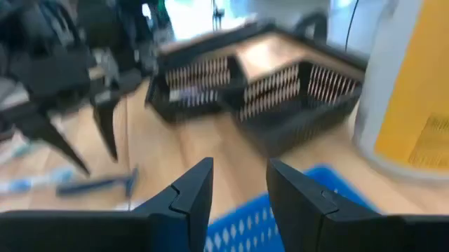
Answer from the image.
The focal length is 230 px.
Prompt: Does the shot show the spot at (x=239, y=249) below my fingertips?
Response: yes

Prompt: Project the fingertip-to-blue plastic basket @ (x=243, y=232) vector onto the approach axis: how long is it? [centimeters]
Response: 4.2

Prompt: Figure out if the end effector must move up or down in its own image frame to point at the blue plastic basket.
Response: down

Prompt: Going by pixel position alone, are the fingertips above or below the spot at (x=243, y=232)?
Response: above

